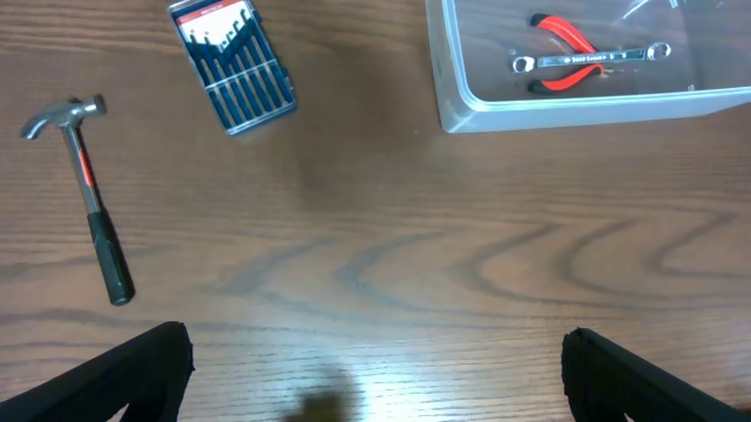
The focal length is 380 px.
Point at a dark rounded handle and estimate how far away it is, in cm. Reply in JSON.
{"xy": [121, 291], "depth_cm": 31.7}
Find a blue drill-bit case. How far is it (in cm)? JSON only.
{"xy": [243, 76], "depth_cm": 34.6}
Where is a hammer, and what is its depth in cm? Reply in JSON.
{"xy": [66, 113], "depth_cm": 33.1}
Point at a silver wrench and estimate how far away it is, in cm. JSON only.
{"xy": [653, 53], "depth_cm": 40.2}
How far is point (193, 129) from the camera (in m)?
0.346
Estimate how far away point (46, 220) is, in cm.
32.4
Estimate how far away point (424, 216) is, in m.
0.360
